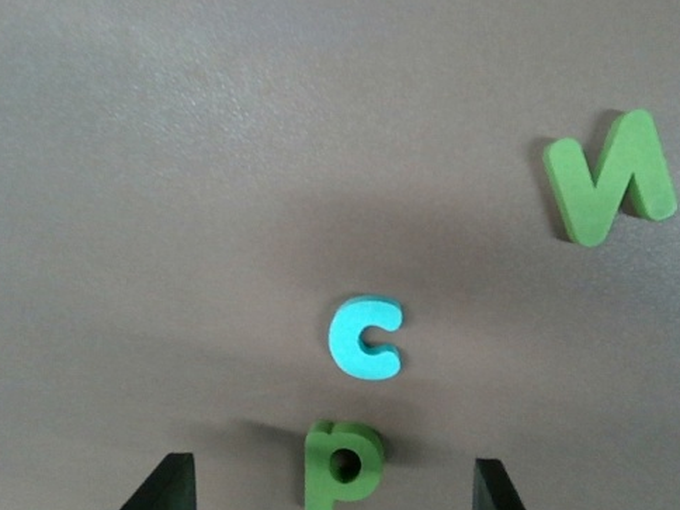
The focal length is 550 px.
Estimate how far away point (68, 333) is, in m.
0.173
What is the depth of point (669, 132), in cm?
15.5
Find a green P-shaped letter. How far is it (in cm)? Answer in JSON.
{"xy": [343, 453], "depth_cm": 17.8}
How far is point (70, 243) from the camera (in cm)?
16.7
